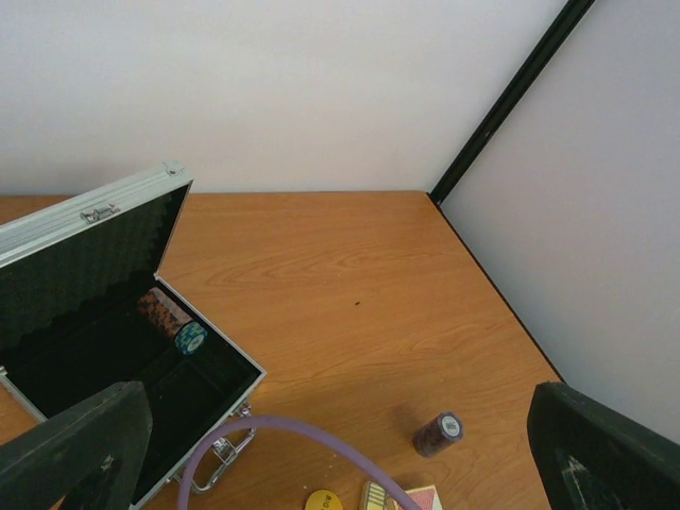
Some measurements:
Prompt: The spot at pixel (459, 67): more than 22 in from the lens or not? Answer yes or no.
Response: yes

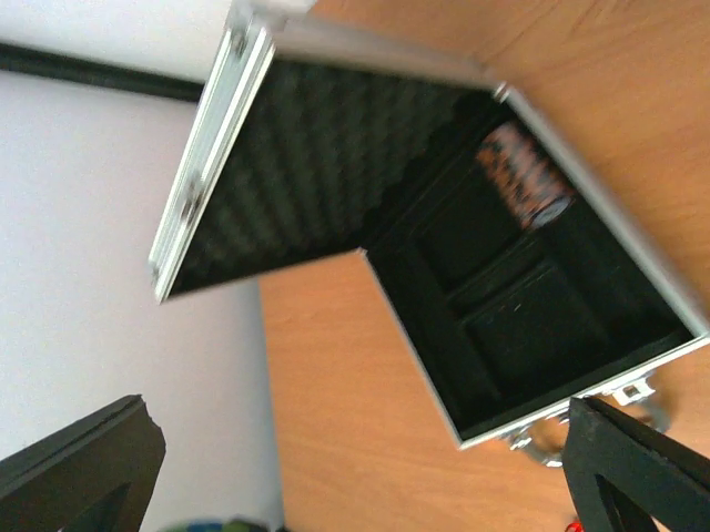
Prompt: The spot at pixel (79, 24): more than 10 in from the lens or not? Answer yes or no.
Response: yes

